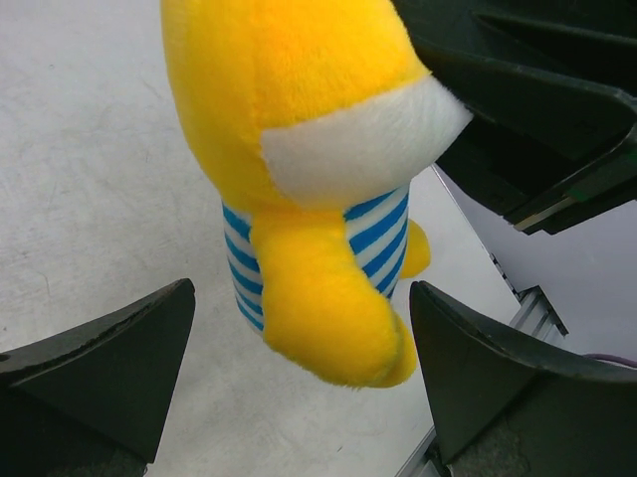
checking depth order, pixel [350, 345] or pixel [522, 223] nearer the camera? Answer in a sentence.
Of the two, pixel [350, 345] and pixel [522, 223], the one nearest the camera is pixel [350, 345].

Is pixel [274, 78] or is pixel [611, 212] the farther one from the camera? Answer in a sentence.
Of pixel [274, 78] and pixel [611, 212], the camera is farther from pixel [611, 212].

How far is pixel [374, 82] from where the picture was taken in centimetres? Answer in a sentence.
Pixel [374, 82] sits 8.4 centimetres from the camera.

